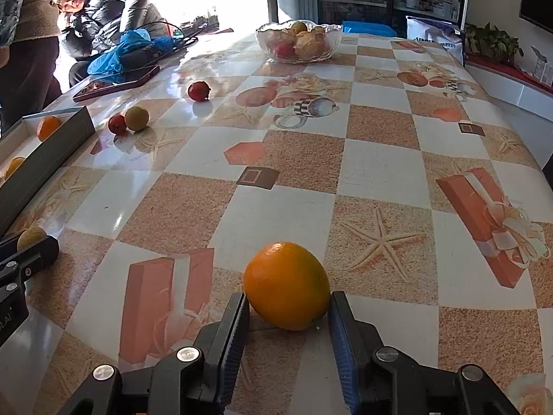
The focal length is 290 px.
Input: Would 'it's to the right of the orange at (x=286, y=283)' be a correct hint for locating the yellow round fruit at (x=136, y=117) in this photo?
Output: No
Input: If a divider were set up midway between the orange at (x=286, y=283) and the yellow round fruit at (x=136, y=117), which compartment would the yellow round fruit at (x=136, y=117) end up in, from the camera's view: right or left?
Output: Left
